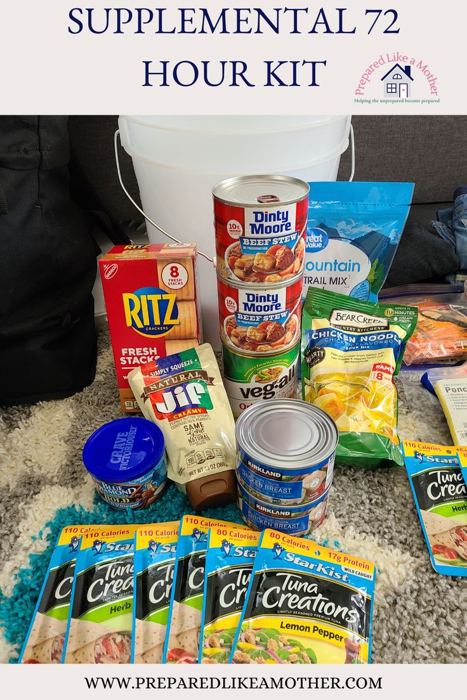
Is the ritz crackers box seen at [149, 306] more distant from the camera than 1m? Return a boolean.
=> False
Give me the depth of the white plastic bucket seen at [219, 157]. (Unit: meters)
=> 0.794m
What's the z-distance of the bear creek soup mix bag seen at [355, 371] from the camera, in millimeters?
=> 780mm
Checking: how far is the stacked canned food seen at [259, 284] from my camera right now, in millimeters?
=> 698mm
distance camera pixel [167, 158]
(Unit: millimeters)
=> 815mm
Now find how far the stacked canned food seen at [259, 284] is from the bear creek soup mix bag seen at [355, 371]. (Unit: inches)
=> 6.6in
